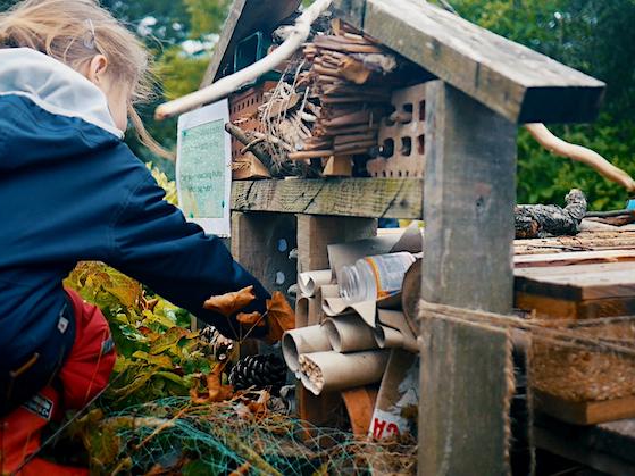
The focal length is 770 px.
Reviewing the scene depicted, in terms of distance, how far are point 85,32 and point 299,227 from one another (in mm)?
997

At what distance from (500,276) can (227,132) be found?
177 cm

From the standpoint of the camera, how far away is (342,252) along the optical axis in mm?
2554

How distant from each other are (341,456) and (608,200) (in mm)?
6645

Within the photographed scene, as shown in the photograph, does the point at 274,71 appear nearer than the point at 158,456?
No

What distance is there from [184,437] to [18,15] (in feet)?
4.98

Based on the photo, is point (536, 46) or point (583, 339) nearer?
point (583, 339)

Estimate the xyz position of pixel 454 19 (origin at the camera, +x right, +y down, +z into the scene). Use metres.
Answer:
(0.38, -0.60, 2.13)

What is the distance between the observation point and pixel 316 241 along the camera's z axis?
270 cm

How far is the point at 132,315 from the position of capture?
3.07m

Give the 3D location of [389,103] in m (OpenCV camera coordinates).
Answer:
(0.21, -0.40, 2.29)

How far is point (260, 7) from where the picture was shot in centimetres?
335

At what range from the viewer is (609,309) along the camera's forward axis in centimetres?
212

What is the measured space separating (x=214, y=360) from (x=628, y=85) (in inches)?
355

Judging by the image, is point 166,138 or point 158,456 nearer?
point 158,456

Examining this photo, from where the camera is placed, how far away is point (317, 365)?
7.44ft

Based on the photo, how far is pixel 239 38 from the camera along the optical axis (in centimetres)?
352

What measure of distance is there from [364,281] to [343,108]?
1.72 feet

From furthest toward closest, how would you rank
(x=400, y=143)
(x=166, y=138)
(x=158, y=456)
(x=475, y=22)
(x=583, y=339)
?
(x=166, y=138) > (x=475, y=22) > (x=158, y=456) > (x=400, y=143) > (x=583, y=339)

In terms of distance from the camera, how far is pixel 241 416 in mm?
2527

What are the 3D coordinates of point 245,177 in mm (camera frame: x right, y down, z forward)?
(-314, -264, 3352)

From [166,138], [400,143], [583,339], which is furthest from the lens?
[166,138]

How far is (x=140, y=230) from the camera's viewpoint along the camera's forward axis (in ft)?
7.27
